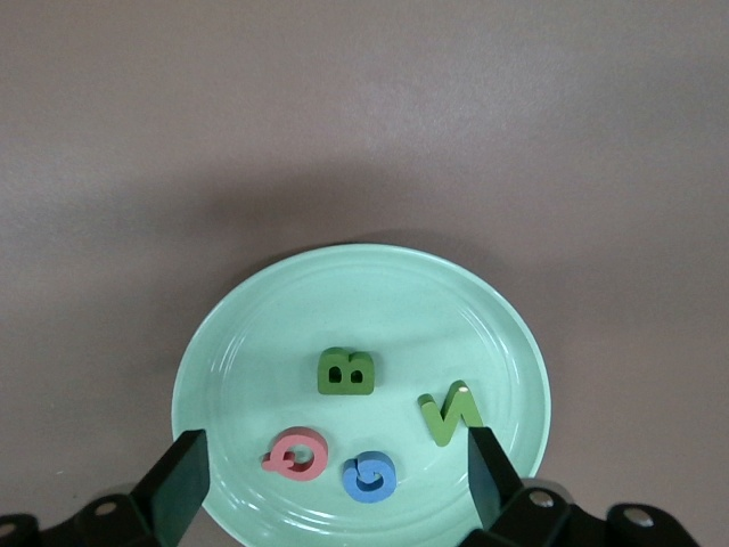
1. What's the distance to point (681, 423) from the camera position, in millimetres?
Approx. 263 millimetres.
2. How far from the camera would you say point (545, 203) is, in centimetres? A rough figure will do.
Approx. 23 centimetres.
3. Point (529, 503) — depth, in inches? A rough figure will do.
Approx. 4 inches.
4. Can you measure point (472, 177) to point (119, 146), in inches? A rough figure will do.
Approx. 7 inches.
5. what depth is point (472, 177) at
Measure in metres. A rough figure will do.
Approx. 0.22 metres.
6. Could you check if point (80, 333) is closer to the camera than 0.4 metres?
Yep.
